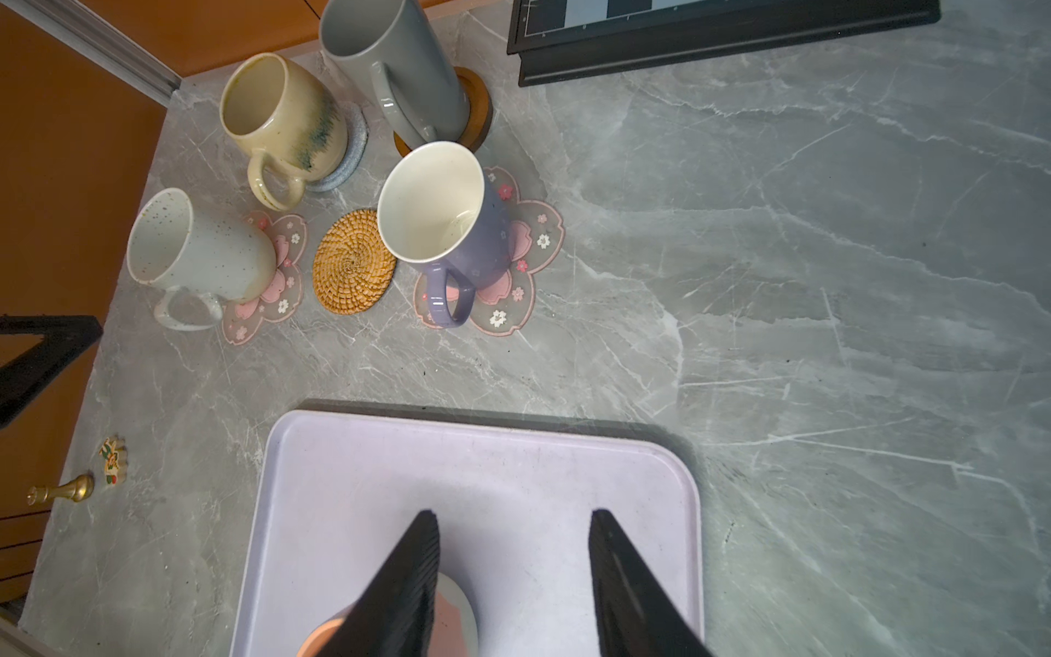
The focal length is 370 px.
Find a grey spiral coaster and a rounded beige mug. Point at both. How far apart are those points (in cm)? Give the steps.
Grey spiral coaster: pixel (353, 148), depth: about 41.7 cm
Rounded beige mug: pixel (285, 114), depth: about 33.6 cm
Gap in the image plane: about 2.7 cm
Depth gap = 41.7 - 33.6 = 8.1 cm
Distance = sqrt(gap in the image plane^2 + depth gap^2) = sqrt(2.7^2 + 8.1^2) = 8.5 cm
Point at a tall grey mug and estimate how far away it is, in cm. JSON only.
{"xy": [398, 62], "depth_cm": 27.9}
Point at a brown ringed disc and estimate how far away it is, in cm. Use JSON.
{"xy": [480, 103], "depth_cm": 36.5}
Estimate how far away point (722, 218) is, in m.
0.281
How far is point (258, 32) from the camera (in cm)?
52.2
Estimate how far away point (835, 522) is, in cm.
22.5
